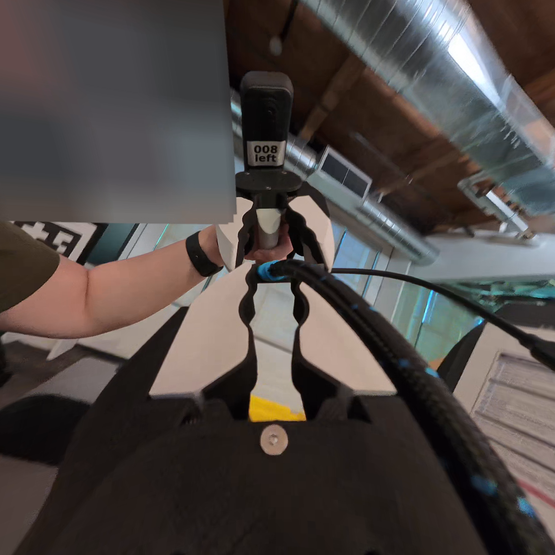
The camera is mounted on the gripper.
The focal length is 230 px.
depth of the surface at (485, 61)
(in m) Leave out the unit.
1.359

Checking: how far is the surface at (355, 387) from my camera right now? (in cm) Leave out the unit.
6.5

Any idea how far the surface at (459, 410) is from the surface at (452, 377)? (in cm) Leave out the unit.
46.2

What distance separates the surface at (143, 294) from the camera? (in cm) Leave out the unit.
31.9

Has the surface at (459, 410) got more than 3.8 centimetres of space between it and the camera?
yes

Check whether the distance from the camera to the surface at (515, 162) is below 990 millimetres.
no

